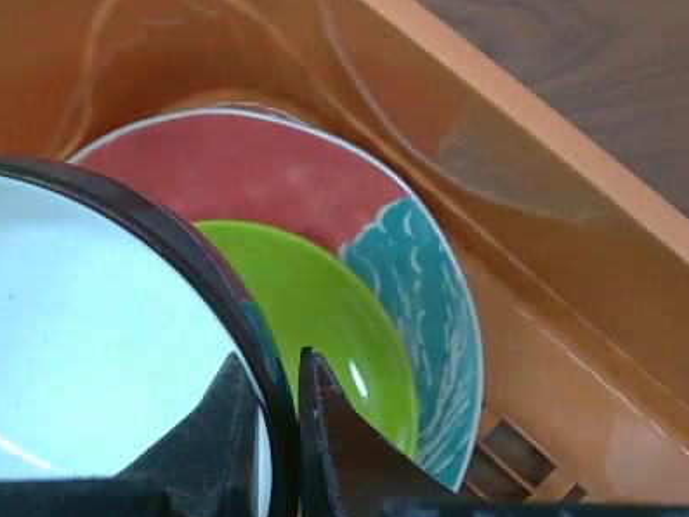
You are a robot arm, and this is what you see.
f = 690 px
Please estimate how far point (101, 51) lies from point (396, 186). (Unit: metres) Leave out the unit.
0.122

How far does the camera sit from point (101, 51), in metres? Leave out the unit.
0.239

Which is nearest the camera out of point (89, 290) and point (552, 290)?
point (89, 290)

